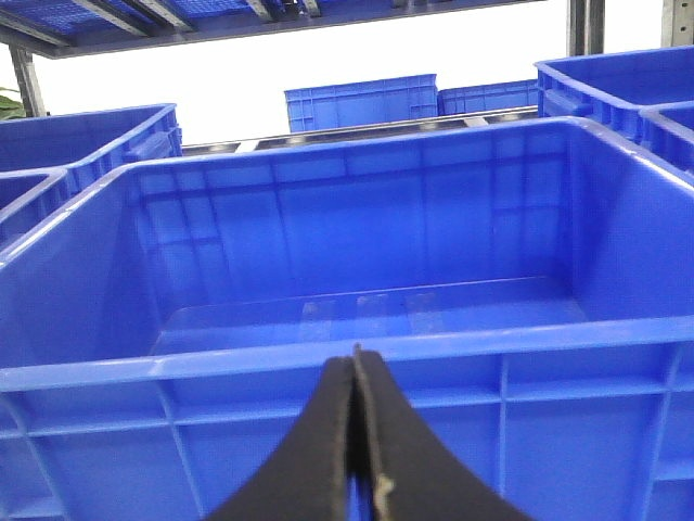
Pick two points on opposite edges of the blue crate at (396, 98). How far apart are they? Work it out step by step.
True size: about 40.2 cm
Edge pixels: (287, 112), (436, 95)
Size in pixels = sqrt((436 - 287)^2 + (112 - 95)^2) = 150 px
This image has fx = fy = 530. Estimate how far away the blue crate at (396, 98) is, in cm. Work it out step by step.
Distance = focal length * true size / size in pixels = 530 * 40.2 / 150 = 142.0 cm
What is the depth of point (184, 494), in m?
0.242
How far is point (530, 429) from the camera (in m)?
0.221
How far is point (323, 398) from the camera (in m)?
0.093
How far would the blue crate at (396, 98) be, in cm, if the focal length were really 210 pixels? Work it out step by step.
Distance = focal length * true size / size in pixels = 210 * 40.2 / 150 = 56.3 cm
